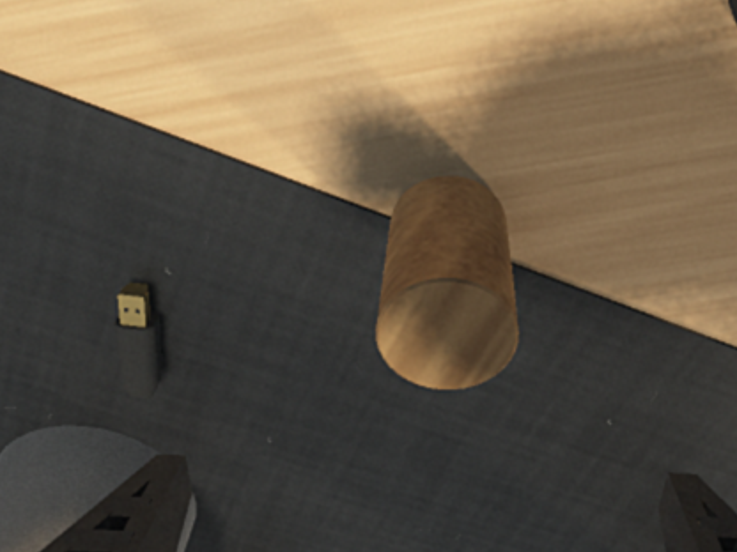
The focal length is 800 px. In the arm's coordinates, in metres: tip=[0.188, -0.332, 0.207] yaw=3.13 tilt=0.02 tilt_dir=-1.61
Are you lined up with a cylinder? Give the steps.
Cylinder: pixel (447, 285)
Where the gripper would land: (440, 136)
Gap right in the image ≈ 0.003 m
Gap up in the image ≈ -0.013 m
Image right, in the arm's axes = (cos(yaw), sin(yaw)) = (cos(3.13), sin(3.13)) = (-1.000, 0.012)
Image up, in the arm's axes = (-sin(yaw), cos(yaw)) = (-0.012, -1.000)
Move = gap right × image right + gap up × image up = 0.003 × (-1.000, 0.012) + (-0.013) × (-0.012, -1.000) = (-0.003, 0.013) m
New position = tip + move = (0.188, -0.332) + (-0.003, 0.013) = (0.185, -0.319) m
Distance to move = √((-0.003)² + 0.013²) = 0.013 m
Lined up (within 0.02 m)? 0.013 < 0.02, so yes
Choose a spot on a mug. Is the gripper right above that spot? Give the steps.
Mug: pixel (20, 522)
Where the gripper would land: (440, 136)
Gap right in the image ≈ -0.130 m
Gap up in the image ≈ -0.122 m
Image right, in the arm's axes = (cos(yaw), sin(yaw)) = (cos(3.13), sin(3.13)) = (-1.000, 0.012)
Image up, in the arm's axes = (-sin(yaw), cos(yaw)) = (-0.012, -1.000)
Move = gap right × image right + gap up × image up = -0.130 × (-1.000, 0.012) + (-0.122) × (-0.012, -1.000) = (0.131, 0.120) m
New position = tip + move = (0.188, -0.332) + (0.131, 0.120) = (0.319, -0.212) m
Distance to move = √(0.131² + 0.120²) = 0.178 m
Lined up (within 0.02 m)? 0.178 ≥ 0.02, so no
